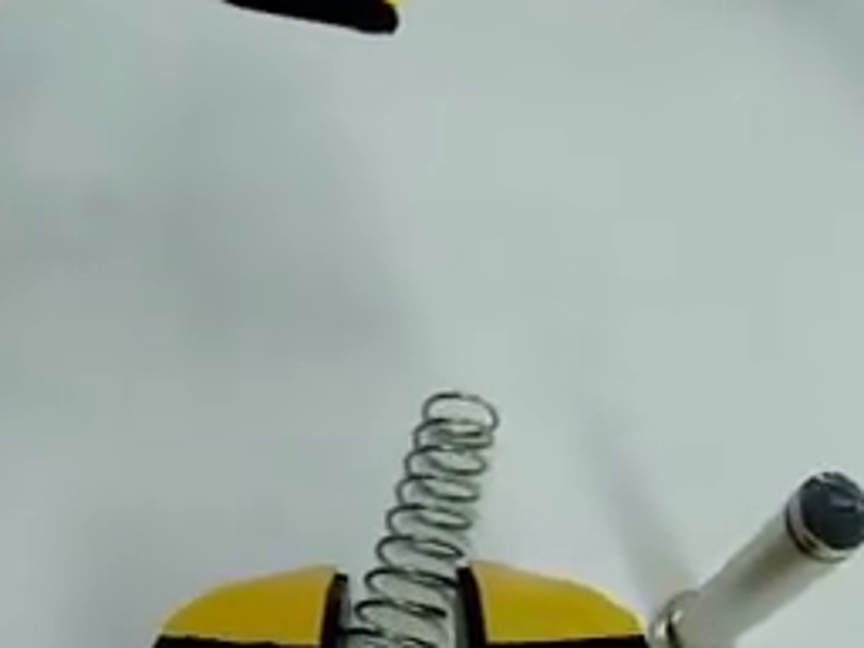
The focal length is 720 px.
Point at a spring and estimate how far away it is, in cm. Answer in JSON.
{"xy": [403, 609], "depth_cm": 11.6}
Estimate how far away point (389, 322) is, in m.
0.167
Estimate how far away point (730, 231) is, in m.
0.182
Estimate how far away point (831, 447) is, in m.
0.133
